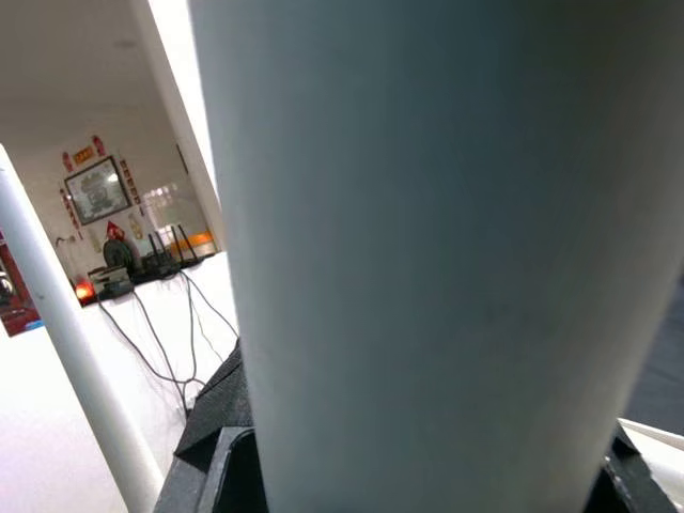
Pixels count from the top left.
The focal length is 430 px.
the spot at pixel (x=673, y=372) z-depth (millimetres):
519
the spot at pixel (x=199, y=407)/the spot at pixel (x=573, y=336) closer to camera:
spot at pixel (x=573, y=336)
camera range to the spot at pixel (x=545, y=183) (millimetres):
41
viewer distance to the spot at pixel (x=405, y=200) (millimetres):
43
